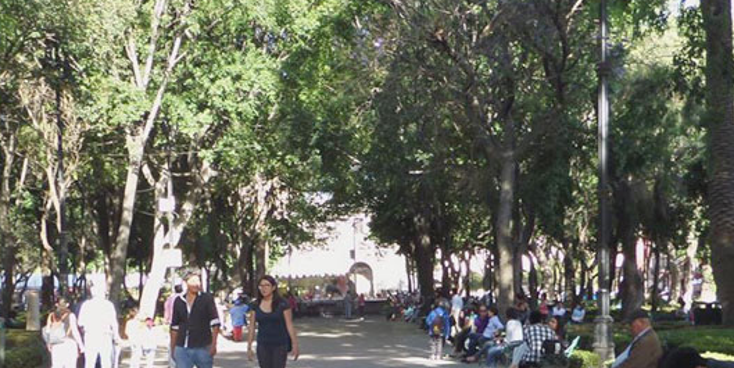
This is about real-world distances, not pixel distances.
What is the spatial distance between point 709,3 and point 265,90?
1641 centimetres

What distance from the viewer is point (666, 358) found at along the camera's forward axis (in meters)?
7.26

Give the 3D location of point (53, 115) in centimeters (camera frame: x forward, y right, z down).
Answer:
(3211, -901, -195)

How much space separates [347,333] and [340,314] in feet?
72.2

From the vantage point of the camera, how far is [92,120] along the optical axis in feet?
102

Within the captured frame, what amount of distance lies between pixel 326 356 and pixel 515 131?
7725 millimetres

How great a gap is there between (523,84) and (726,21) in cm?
881

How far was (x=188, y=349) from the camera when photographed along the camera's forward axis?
41.5ft

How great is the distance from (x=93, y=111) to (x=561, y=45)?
1295 cm

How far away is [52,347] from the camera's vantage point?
59.2 ft

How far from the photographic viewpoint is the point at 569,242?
5056 centimetres

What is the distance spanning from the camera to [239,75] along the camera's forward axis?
32.9 meters

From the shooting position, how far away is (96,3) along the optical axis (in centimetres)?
2791

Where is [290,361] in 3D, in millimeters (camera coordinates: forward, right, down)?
(24491, -1669, 3884)

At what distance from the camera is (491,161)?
96.9 feet

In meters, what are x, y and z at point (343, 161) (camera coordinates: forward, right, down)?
(35.94, -0.76, -0.71)

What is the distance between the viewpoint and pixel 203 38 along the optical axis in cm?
3315

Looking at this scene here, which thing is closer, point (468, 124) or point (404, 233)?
point (468, 124)

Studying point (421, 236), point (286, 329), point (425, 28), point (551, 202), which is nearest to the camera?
point (286, 329)

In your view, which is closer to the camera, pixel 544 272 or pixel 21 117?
pixel 21 117

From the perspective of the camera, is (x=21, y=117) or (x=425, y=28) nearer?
(x=425, y=28)

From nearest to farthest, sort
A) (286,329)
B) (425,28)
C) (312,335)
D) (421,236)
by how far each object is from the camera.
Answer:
1. (286,329)
2. (425,28)
3. (312,335)
4. (421,236)

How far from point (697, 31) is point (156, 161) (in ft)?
70.3
